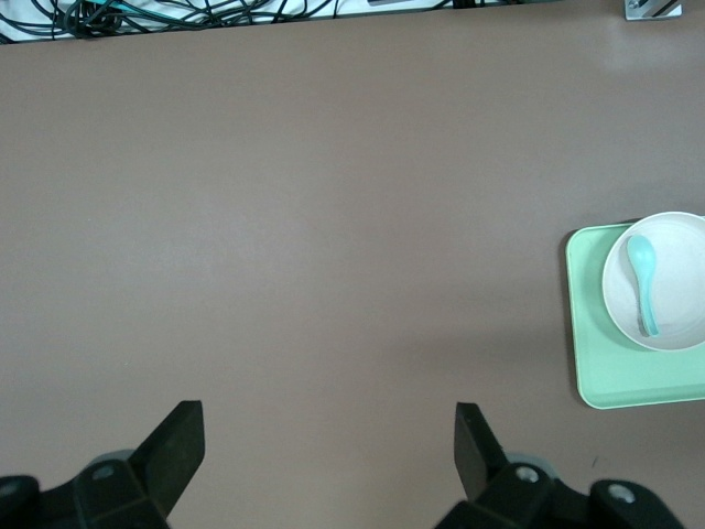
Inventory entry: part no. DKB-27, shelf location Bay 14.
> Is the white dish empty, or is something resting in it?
It has a light blue spoon resting in it.
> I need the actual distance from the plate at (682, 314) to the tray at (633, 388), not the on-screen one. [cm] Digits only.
12.8
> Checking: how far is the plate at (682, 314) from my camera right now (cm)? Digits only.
61.4
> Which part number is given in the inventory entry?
The part number is DKB-27.
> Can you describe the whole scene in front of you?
I'm looking at a plain greyish-brown surface with a light green tray at the right edge, holding a white round dish and a light blue spoon. A tangle of dark cables runs beyond the surface at the top left. Two black gripper parts reach in from the bottom of the view.
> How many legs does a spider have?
Eight legs
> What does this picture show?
It shows a mostly bare greyish-brown surface with a green tray, a white dish and a blue spoon on the right, and black gripper parts at the bottom.
